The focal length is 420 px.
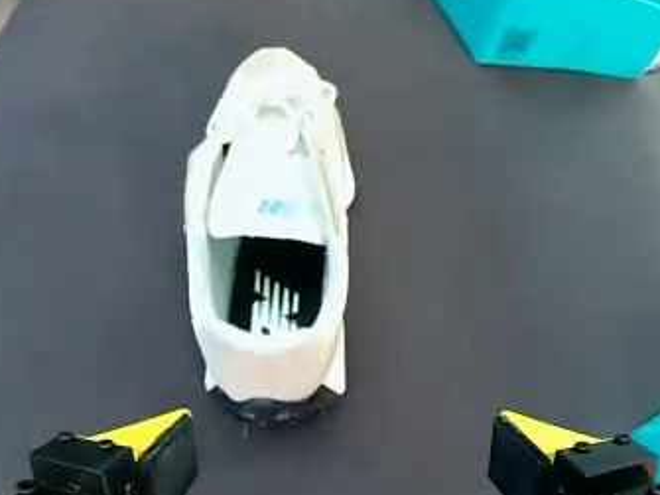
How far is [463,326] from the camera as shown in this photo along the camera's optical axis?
29.6 centimetres

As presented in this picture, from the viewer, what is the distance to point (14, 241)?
0.985 feet

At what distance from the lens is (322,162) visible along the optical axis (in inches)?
9.35

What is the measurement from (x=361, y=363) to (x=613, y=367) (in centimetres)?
22.4

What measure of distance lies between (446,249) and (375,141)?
117 mm

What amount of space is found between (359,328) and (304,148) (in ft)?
0.433

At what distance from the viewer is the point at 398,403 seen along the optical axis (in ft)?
0.890

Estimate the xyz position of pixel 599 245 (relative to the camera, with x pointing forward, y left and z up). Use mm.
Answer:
(335, -256, 5)

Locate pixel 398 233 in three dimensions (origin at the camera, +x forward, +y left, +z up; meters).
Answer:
(0.324, -0.054, 0.011)

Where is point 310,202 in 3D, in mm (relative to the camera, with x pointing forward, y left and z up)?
(223, 11, 25)

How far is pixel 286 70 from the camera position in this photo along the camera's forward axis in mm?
284

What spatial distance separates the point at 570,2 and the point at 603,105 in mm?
151

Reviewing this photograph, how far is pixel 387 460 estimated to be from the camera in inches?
10.01

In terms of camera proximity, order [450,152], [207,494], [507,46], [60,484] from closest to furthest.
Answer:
[60,484] < [207,494] < [450,152] < [507,46]

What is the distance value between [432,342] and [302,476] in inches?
5.25

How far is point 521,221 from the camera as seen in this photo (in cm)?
33.8

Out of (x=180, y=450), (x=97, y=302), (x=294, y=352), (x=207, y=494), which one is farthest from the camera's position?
(x=97, y=302)

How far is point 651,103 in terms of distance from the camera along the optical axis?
441mm

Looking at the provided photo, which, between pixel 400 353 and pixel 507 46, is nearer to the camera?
pixel 400 353

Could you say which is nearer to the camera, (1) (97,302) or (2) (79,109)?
(1) (97,302)

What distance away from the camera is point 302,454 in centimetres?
25.3

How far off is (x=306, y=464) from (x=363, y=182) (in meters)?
0.223
